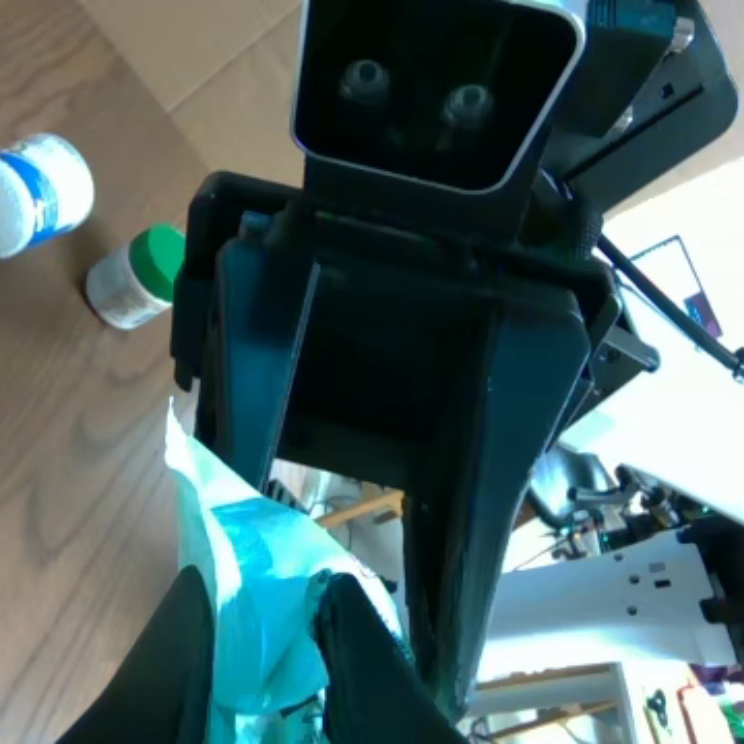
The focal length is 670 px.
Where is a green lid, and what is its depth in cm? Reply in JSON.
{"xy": [156, 251], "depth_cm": 55.7}
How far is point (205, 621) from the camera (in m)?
0.08
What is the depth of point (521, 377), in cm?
13.1
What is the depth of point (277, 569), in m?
0.09
